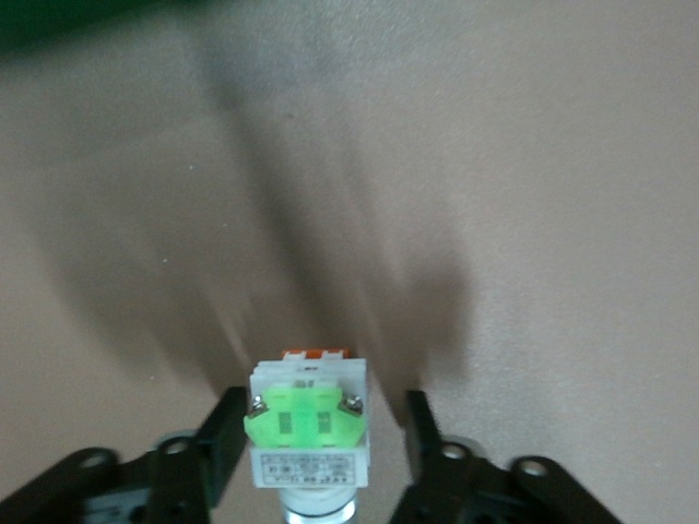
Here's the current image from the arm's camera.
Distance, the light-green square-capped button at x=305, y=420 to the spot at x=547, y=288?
9.1 centimetres

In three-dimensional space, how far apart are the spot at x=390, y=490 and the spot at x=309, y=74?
15.3 centimetres

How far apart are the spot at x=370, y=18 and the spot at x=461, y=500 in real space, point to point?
13.3 centimetres

